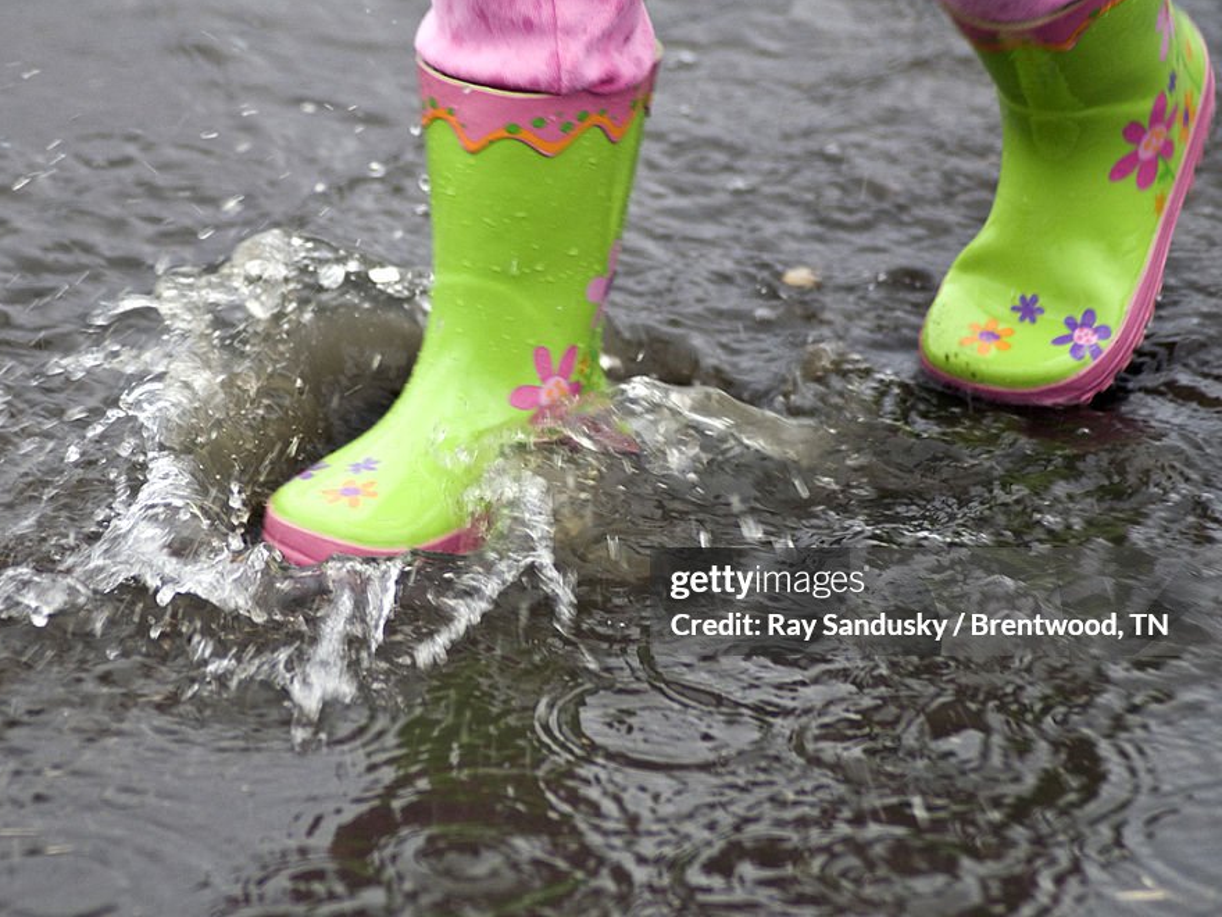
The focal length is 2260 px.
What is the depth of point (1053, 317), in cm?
115.3
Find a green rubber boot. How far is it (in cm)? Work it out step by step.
Pixel: (482, 316)
Edge pixels: (371, 555), (588, 93)
Size in pixels = sqrt((588 - 371)**2 + (555 - 93)**2) = 510 px
Actual size ~ 23.5 cm
Depth = focal length * actual size / size in pixels = 2260 * 23.5 / 510 = 104.1 cm
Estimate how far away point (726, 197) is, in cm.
142.4
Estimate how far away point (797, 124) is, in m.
1.53
